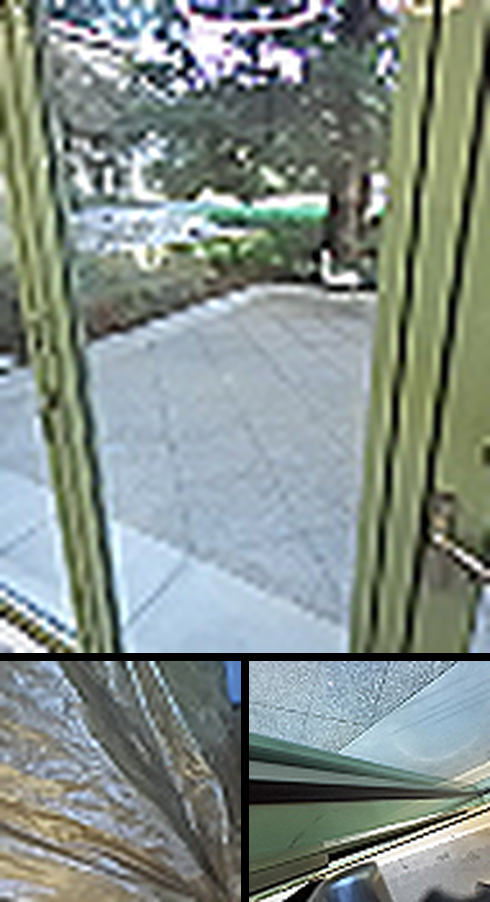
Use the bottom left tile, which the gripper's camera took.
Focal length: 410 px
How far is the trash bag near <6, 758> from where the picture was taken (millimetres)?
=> 130 mm
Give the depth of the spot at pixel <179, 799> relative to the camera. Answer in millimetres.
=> 132 mm
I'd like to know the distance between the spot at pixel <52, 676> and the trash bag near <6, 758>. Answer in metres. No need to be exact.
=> 0.03 m
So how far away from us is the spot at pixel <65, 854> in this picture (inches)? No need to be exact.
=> 5 in
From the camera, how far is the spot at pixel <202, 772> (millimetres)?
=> 139 mm
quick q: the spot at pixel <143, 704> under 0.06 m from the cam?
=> no
